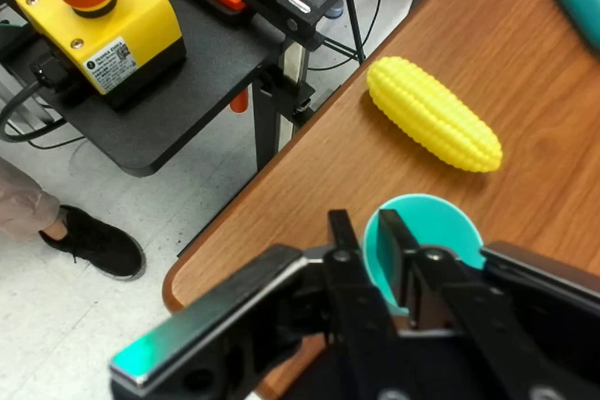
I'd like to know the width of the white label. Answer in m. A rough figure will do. 0.03 meters
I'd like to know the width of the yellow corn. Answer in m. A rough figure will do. 0.03 meters
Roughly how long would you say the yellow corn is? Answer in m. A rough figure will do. 0.09 meters
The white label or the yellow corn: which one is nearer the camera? the yellow corn
